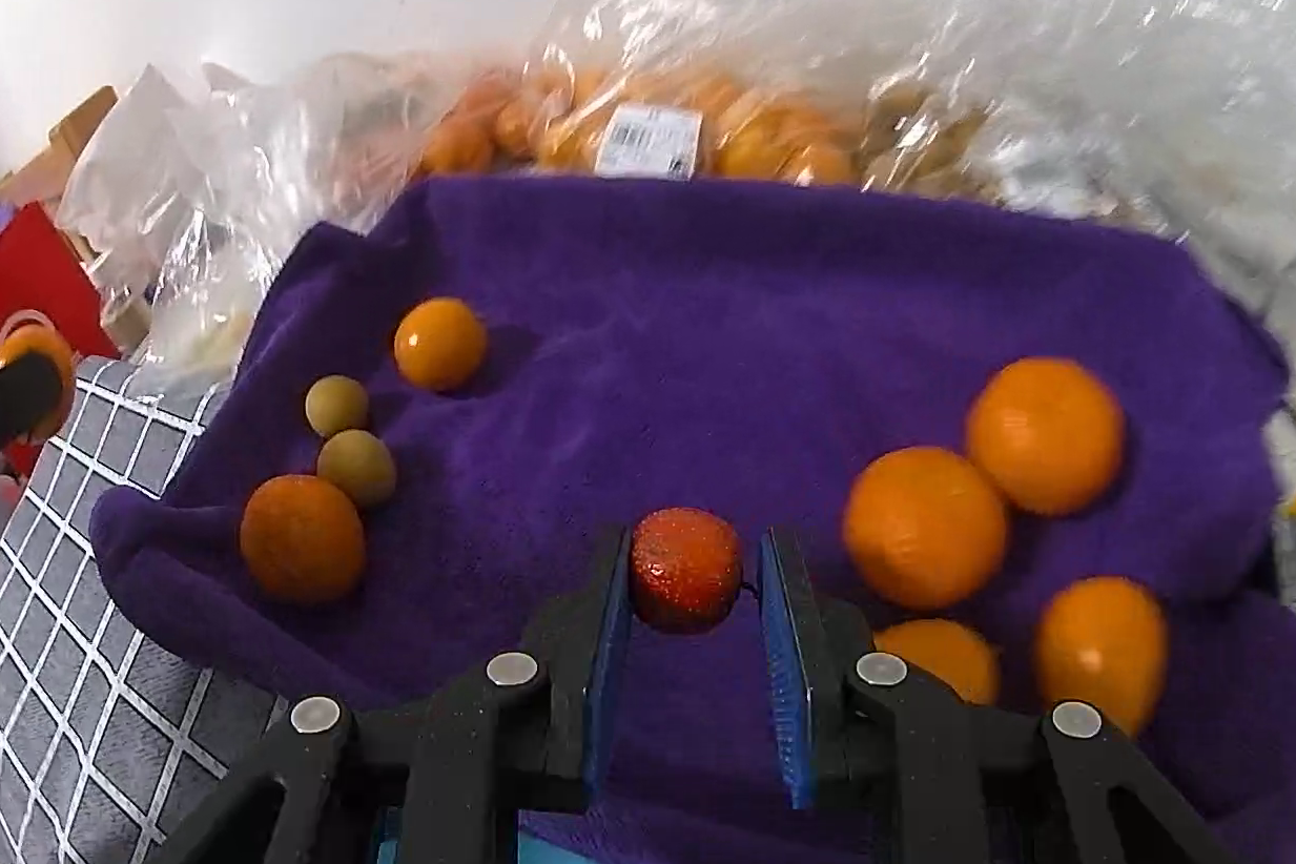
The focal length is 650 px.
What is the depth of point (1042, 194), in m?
0.21
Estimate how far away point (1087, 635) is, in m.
0.11
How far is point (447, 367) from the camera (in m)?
0.21
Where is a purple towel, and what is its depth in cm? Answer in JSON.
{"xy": [721, 346], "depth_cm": 21.9}
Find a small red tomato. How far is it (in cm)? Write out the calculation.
Location: (685, 555)
Edges: (685, 508), (685, 633)
Apparent span = 633 - 508 = 125 px
True span ≈ 2.3 cm
Depth = focal length · true span / apparent span = 650 · 2.3 / 125 = 12.0 cm
